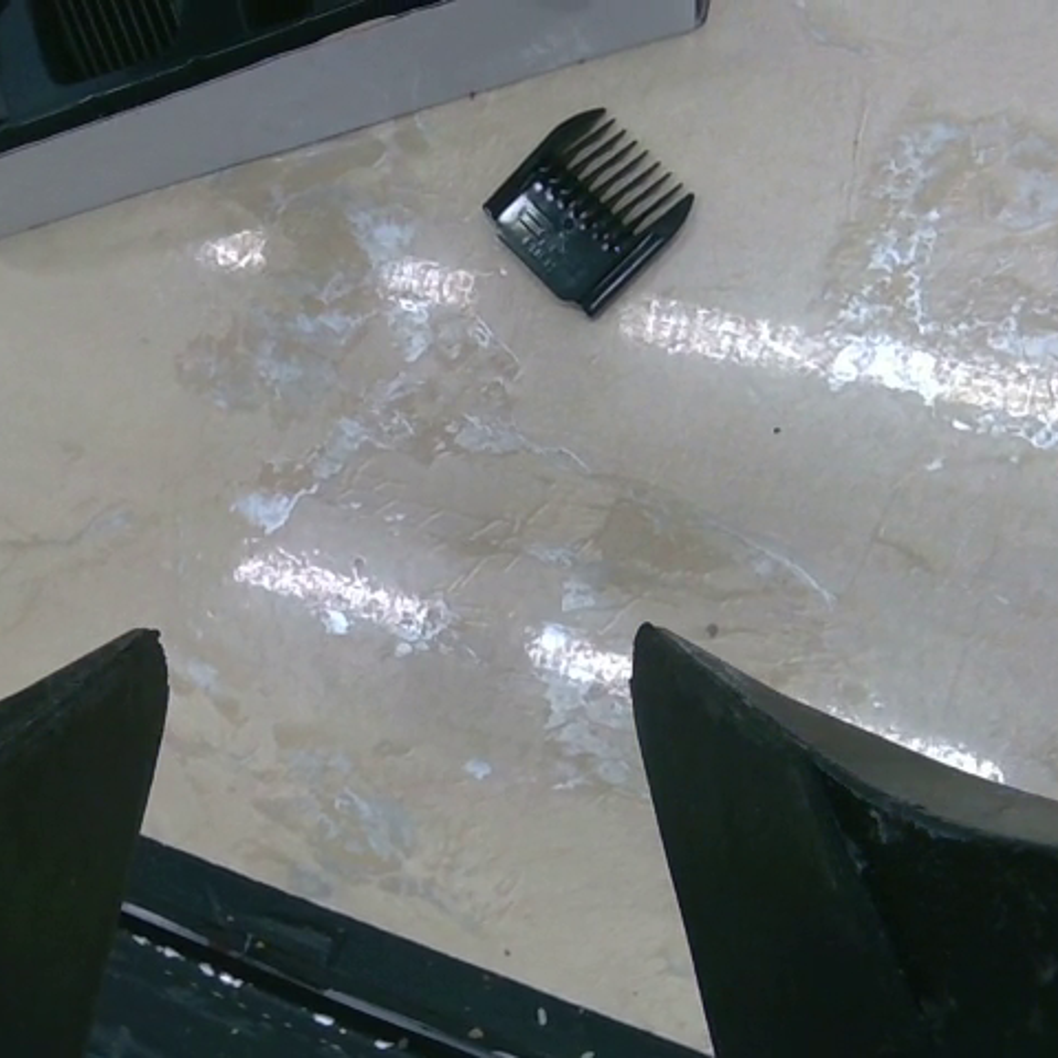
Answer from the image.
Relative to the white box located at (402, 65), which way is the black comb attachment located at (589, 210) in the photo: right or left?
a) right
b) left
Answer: a) right
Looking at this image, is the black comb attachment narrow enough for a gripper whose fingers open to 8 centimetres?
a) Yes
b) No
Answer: a) Yes
